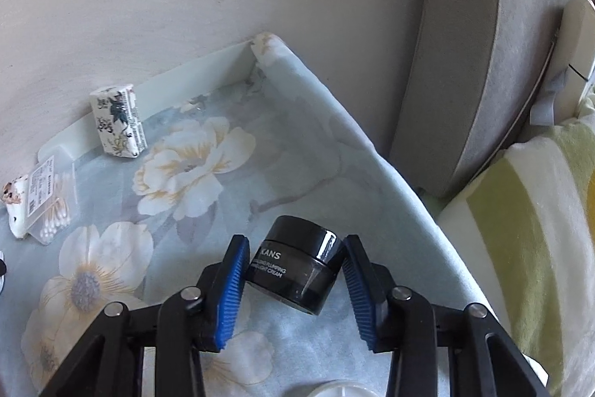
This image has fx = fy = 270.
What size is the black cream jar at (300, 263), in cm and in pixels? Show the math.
Actual size ≈ 3.3 cm
Edges: (261, 243), (335, 281)
Size in the image = √((335 − 261)² + (281 − 243)²) = 83 px
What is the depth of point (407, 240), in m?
0.12
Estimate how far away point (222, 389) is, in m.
0.09
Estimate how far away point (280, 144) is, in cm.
18.9
